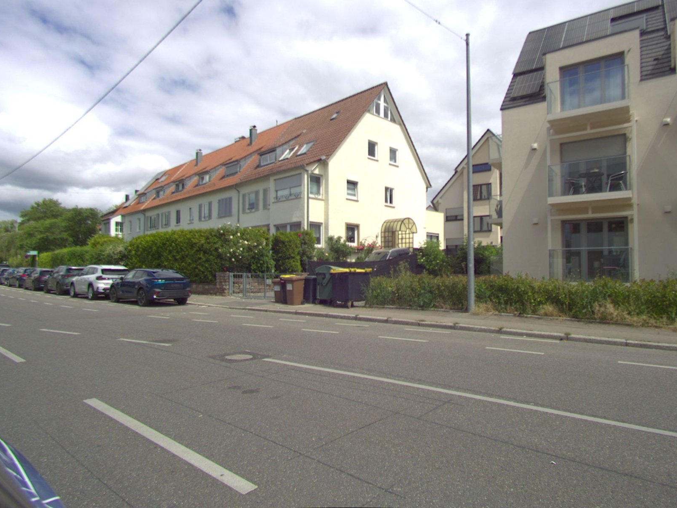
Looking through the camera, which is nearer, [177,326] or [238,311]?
[177,326]

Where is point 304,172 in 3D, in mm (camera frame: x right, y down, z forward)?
(-2016, -4727, 25322)

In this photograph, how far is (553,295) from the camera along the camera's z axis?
11.2 meters

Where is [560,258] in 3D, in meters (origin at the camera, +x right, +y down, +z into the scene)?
(7.97, 0.15, 14.93)

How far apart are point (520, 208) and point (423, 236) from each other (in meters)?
17.2

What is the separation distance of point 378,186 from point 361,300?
15949 mm

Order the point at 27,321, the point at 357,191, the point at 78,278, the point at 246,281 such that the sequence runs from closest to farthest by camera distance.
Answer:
the point at 27,321, the point at 246,281, the point at 78,278, the point at 357,191

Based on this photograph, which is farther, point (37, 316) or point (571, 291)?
point (37, 316)

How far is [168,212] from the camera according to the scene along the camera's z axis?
43.1 meters

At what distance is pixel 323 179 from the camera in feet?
86.2

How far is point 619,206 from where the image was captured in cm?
1387

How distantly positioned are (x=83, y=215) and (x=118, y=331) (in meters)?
44.0

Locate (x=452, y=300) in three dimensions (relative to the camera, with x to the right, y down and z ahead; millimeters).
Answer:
(3491, 1383, 12841)

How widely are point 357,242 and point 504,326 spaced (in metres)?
18.2

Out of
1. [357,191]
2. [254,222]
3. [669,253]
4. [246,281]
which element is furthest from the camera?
[254,222]

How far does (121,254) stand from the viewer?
26.7 meters

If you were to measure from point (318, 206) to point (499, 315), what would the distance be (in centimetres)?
1595

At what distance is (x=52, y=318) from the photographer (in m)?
12.7

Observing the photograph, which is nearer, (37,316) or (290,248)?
(37,316)

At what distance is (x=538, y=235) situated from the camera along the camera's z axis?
50.4ft

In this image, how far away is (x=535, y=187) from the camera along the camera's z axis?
1548 centimetres

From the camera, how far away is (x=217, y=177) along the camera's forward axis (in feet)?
126

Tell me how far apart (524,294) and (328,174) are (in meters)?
16.4
